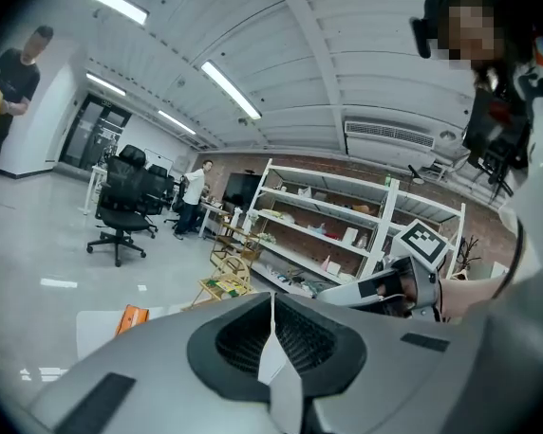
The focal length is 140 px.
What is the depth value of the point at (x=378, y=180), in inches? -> 81.0 in.
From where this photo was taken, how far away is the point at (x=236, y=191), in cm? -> 301.6 cm.
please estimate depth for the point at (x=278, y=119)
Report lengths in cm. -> 257.2 cm.
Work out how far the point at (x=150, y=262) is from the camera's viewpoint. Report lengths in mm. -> 1315 mm.
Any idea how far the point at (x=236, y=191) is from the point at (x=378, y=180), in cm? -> 271.6 cm.
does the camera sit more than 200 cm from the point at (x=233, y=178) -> Yep.
